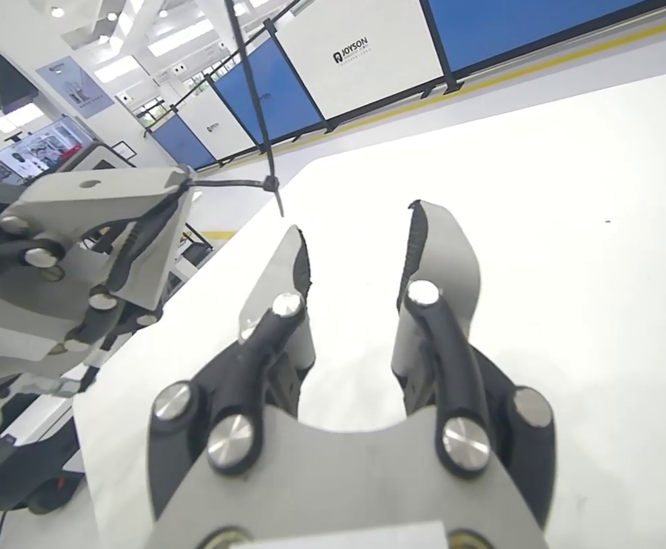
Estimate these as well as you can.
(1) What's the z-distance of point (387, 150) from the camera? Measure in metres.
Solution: about 0.494 m
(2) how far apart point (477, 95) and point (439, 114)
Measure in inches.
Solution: about 10.1 in
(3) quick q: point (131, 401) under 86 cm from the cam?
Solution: yes
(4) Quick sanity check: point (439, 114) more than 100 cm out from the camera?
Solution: yes
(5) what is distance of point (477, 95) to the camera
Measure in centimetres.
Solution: about 176.8 cm
